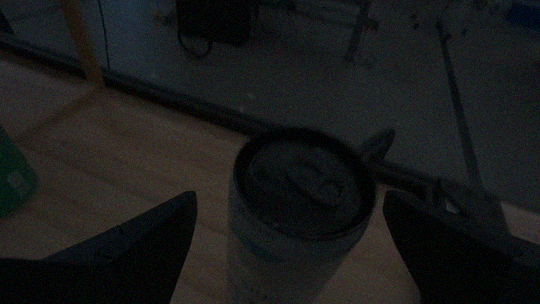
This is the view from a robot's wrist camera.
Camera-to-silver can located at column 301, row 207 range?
0.092 m.
